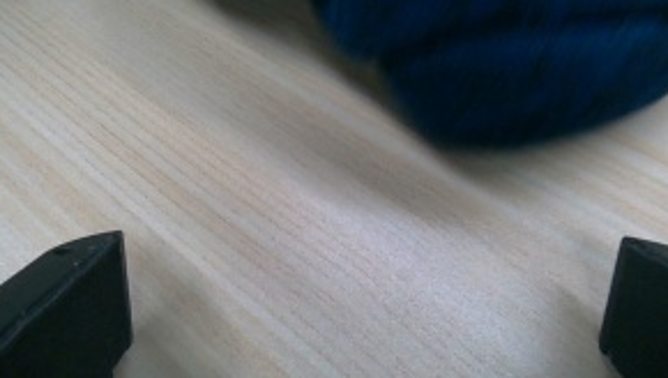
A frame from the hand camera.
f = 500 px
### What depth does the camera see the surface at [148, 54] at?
0.133 m

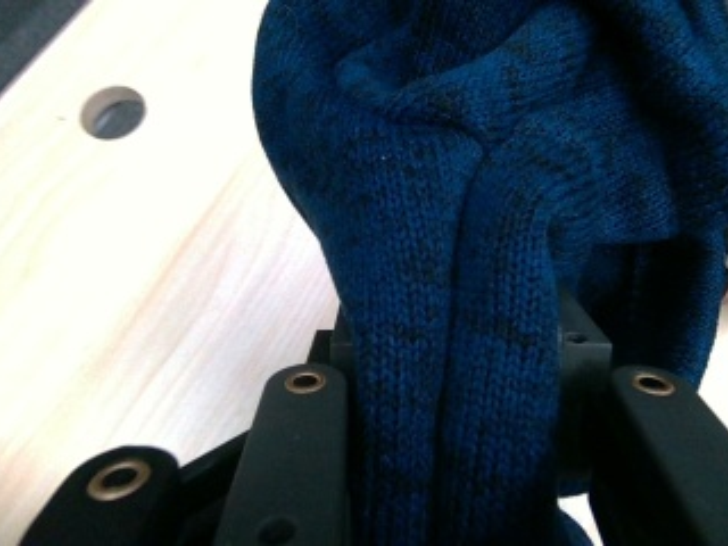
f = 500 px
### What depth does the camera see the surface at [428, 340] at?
0.072 m

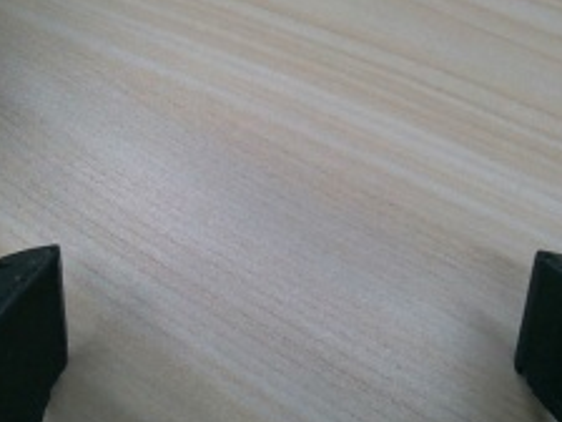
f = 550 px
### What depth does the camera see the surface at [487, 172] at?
0.127 m

